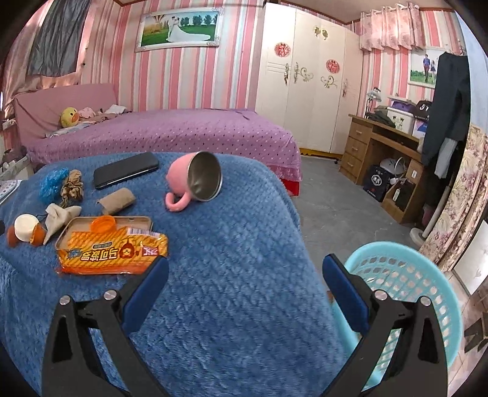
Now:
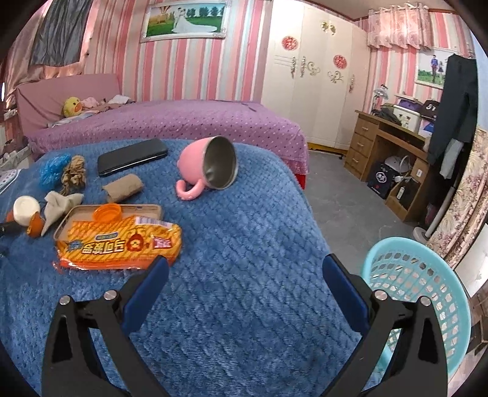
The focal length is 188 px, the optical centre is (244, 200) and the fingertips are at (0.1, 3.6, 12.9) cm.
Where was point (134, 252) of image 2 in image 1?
[126, 259]
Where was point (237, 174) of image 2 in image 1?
[222, 186]
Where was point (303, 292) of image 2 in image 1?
[275, 296]
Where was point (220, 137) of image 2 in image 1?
[205, 151]
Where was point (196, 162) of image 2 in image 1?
[182, 176]
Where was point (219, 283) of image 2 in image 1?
[198, 287]
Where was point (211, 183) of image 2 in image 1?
[197, 195]
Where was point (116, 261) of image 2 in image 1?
[110, 267]
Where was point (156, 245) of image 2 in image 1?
[145, 253]
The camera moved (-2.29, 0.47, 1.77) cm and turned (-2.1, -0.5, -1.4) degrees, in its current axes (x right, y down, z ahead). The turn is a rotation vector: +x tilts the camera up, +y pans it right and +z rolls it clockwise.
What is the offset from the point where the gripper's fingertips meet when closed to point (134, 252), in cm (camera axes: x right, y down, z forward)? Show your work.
Same point in image 1: (126, 259)
Lens distortion: too large to triangulate
Depth ≈ 14.7 cm
Right of the camera ≈ -10.1 cm
Down from the camera ≈ 4.7 cm
From the fingertips = (right, down, depth) − fingertips = (-10.1, 4.7, 14.7) − (0.1, 3.6, 12.9) = (-10.2, 1.1, 1.8) cm
If I closed now, would that point be between the fingertips? no
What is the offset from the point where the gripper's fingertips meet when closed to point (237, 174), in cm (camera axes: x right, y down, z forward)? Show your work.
Same point in image 1: (222, 186)
Lens distortion: small
Corrected for the turn = (222, 186) rotated by (2.1, 0.5, 1.4) degrees = (224, 179)
Disparity in x = 224 − 237 = -13 px
Pixels from centre = 224 − 244 = -20 px
Depth = (focal length × move right − pixels from centre × move ahead) ÷ disparity = (188 × (-2.29) − (-20) × 1.77) ÷ (-13) = (-430.52 − (-35.4)) ÷ (-13) = -395.12 ÷ (-13) = 30.4 cm
Right of the camera = (x − centre x) × depth ÷ focal length = (237 − 244) × 30.4 ÷ 188 = -1.1 cm
Down from the camera = (y − centre y) × depth ÷ focal length = (174 − 200) × 30.4 ÷ 188 = -4.2 cm
From the fingertips = (right, down, depth) − fingertips = (-1.1, -4.2, 30.4) − (0.1, 3.6, 12.9) = (-1.2, -7.8, 17.5) cm
If I closed now, would that point be between the fingertips? no
